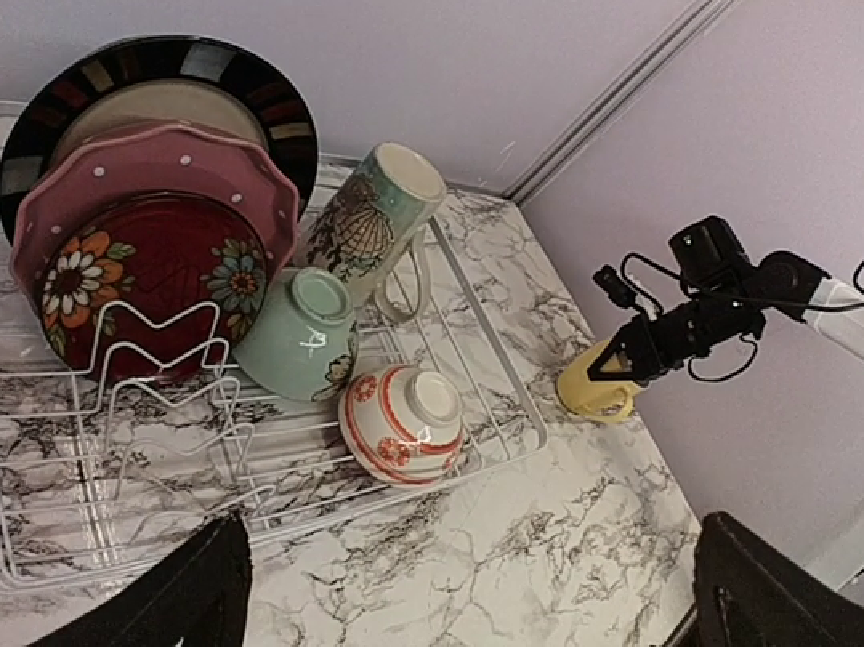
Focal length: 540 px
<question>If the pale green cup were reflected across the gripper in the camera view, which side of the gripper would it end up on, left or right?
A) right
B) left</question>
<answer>A</answer>
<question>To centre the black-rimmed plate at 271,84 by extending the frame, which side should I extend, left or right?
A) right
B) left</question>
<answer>B</answer>
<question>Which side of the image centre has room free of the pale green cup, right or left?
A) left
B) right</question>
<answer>B</answer>
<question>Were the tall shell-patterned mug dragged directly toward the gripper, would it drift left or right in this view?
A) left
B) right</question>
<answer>B</answer>
